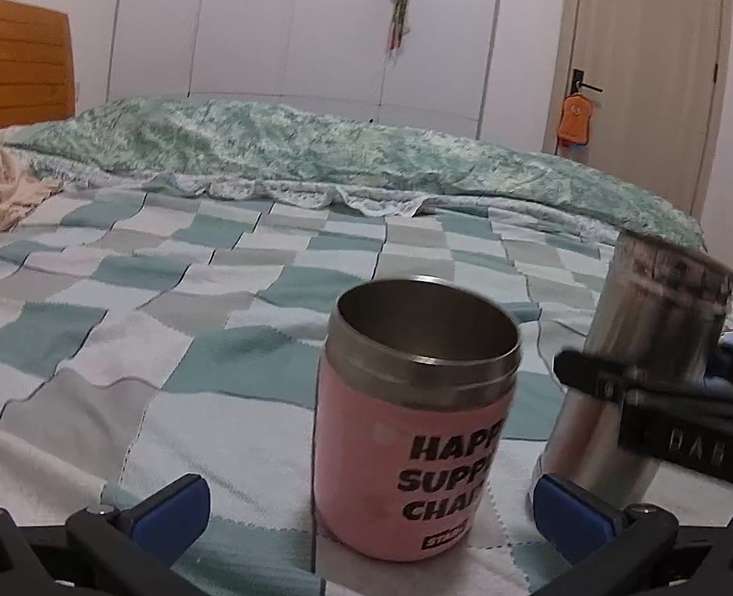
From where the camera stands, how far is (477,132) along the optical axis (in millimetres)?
2158

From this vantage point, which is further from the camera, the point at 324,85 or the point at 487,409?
the point at 324,85

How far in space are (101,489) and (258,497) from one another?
0.080 meters

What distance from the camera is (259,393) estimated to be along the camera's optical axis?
32.3 cm

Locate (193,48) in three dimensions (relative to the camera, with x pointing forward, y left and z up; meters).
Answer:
(2.057, 0.788, 1.165)

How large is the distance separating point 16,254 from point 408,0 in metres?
2.008

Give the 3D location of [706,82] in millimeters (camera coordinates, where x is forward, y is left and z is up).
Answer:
(1988, -1688, 1144)

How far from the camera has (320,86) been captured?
2.113m

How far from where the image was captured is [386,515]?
0.644ft

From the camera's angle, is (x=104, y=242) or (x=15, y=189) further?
(x=15, y=189)

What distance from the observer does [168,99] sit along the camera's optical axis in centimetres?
119.4

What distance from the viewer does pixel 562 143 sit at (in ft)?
7.038

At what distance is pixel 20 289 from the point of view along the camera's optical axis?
0.445m

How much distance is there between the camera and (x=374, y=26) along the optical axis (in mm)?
2016

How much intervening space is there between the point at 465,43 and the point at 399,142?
1.249m

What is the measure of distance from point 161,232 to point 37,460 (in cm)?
54.0

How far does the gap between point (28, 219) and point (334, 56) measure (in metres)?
1.695

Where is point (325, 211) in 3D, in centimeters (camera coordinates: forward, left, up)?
(92.4, 7.5, 15.8)

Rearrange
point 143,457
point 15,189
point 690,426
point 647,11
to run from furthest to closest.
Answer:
point 647,11 → point 15,189 → point 143,457 → point 690,426

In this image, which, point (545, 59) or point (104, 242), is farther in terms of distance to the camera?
point (545, 59)

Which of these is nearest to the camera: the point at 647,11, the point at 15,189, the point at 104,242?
the point at 104,242

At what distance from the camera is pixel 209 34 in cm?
203.6

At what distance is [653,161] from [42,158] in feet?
8.048
